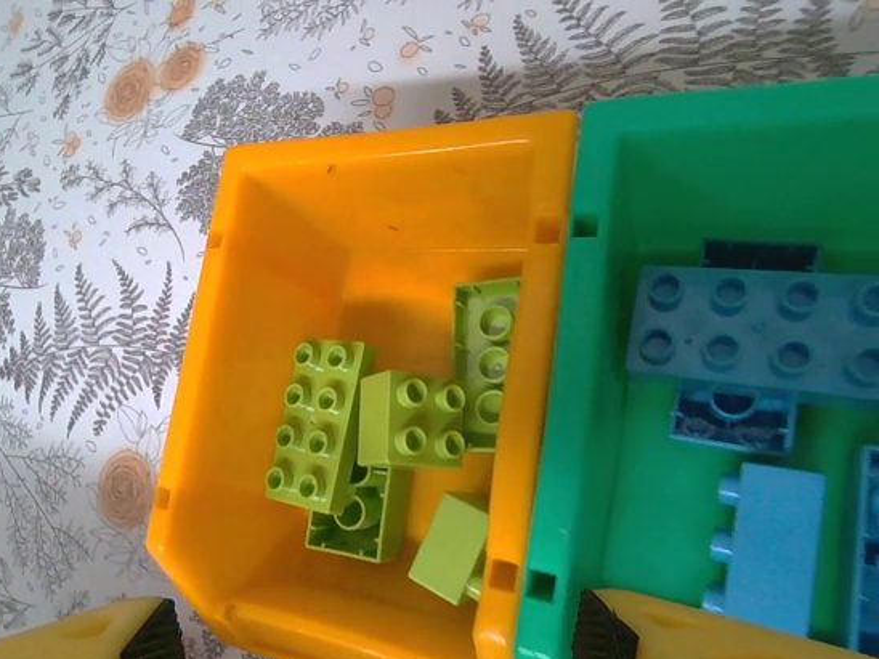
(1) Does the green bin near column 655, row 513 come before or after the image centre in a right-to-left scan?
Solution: before
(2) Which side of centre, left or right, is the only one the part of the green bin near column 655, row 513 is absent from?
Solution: left
